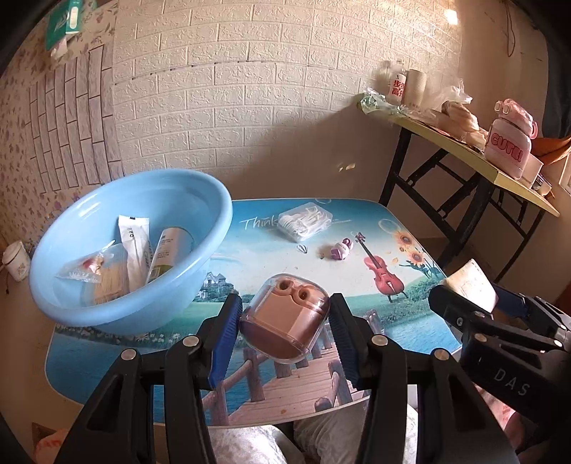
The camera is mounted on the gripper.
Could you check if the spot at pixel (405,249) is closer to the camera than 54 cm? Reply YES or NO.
YES

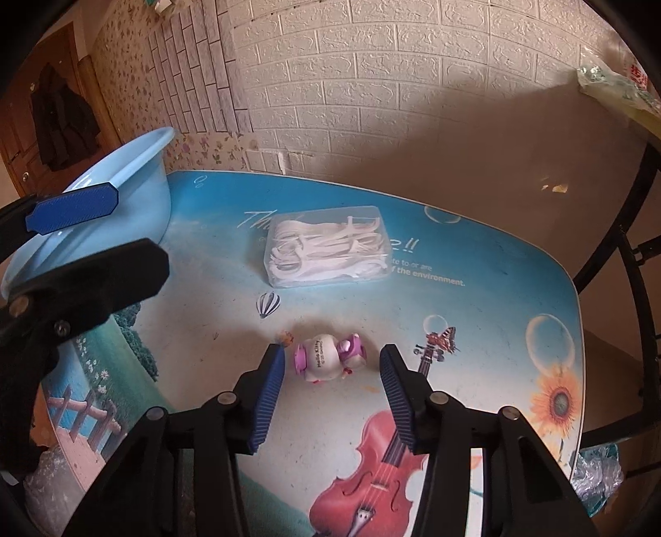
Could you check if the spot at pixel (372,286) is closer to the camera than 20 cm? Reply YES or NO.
YES

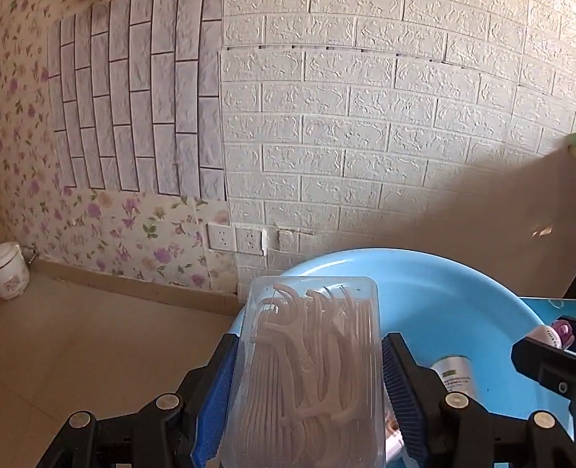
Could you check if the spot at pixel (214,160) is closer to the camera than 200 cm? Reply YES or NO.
YES

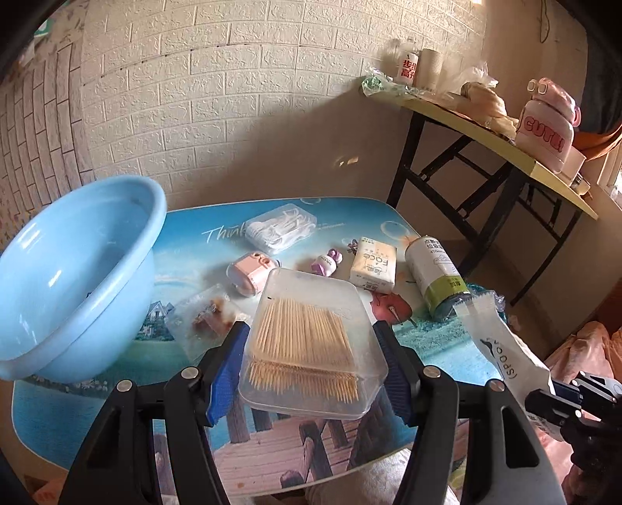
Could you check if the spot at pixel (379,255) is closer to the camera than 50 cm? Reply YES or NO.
YES

